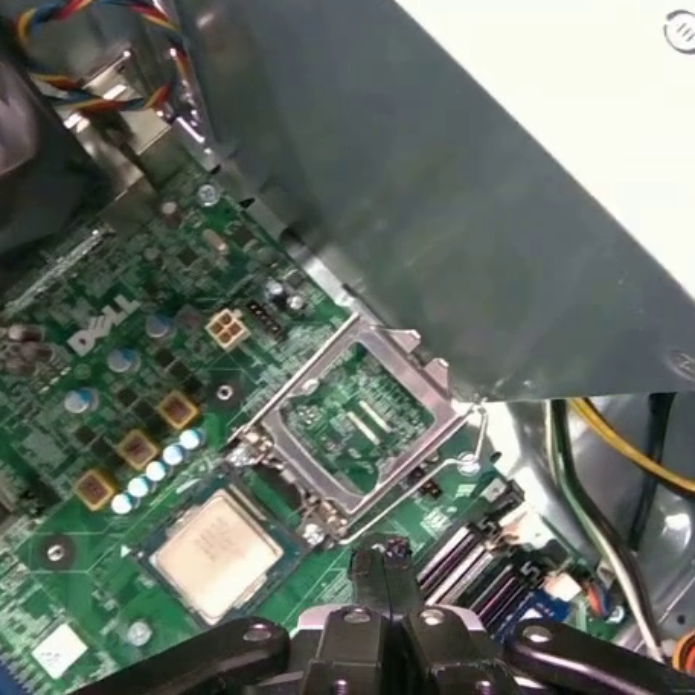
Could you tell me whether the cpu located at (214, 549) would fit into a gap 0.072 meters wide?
Yes.

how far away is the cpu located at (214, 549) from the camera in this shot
19.6 centimeters.

